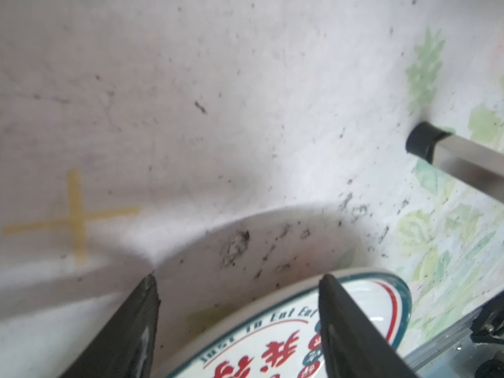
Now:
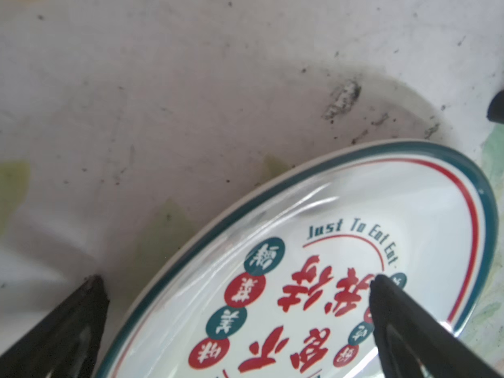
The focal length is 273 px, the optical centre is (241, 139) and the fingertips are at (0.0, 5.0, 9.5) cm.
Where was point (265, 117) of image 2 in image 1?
[167, 301]
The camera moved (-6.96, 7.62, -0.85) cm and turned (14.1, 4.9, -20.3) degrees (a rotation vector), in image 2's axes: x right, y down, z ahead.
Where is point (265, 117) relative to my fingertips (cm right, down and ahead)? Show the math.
In image 1: (167, 301)
Lens distortion: small
Without the rotation = (167, 301) rotated by (-14.1, -4.9, 20.3) degrees = (46, 365)
Parallax in y = 365 - 117 = 248 px
Pixels from centre = 365 - 139 = 226 px
Depth = (focal length * move down - pixels from centre * move ahead) / parallax = (273 * 7.62 - 226 * (-0.85)) / 248 = (2080.26 - (-192.1)) / 248 = 2272.36 / 248 = 9.2 cm
Right of the camera = (x - centre x) * depth / focal length = (265 - 241) * 9.2 / 273 = 0.8 cm
Down from the camera = (y - centre y) * depth / focal length = (117 - 139) * 9.2 / 273 = -0.7 cm
From the fingertips = (right, down, depth) - fingertips = (0.8, -0.7, 9.2) - (0.0, 5.0, 9.5) = (0.8, -5.7, -0.3) cm
Would the fingertips close on that exact spot? no
